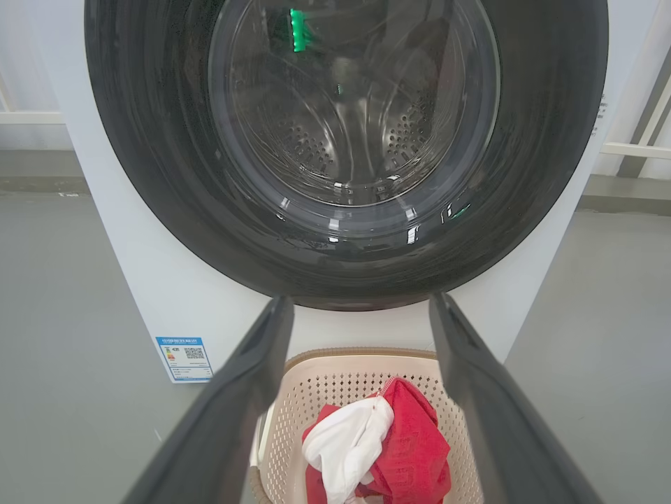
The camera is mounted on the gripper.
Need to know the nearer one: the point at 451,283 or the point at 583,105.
the point at 583,105
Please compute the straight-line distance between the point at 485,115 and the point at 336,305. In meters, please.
0.306 meters
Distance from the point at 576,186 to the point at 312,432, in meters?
0.464 meters
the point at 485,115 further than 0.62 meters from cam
no
